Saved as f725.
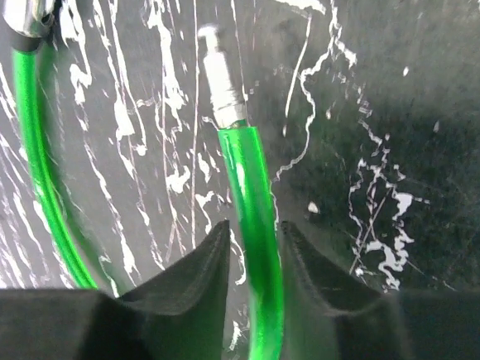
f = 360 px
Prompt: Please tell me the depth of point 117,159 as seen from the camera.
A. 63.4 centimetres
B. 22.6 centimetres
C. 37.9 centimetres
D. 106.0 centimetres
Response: B

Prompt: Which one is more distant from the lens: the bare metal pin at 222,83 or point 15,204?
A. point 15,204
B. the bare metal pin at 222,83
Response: A

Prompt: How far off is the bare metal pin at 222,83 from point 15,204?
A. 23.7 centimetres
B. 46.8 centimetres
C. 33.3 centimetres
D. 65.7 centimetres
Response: C

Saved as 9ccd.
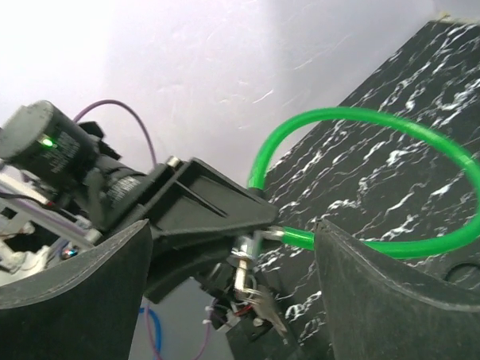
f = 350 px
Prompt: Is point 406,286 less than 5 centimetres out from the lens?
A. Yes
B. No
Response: B

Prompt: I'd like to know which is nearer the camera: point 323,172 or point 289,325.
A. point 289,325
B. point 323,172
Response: A

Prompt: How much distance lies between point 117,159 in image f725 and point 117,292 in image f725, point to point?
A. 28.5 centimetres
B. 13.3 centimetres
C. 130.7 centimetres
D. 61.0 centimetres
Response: B

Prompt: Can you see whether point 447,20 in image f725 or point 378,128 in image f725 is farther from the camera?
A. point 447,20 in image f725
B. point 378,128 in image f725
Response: B

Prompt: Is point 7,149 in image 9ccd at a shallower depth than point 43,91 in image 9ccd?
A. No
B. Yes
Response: B

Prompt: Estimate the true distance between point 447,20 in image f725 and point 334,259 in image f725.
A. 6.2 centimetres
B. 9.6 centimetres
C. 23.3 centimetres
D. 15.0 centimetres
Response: B

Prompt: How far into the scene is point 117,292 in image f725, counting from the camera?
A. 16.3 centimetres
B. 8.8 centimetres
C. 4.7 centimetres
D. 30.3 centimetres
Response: D

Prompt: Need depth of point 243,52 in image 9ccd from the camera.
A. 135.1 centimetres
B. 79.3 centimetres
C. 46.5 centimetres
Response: B

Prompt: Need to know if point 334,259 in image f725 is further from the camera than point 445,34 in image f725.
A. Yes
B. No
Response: A

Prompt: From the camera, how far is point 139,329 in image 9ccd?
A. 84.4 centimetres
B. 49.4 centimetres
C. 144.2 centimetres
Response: A

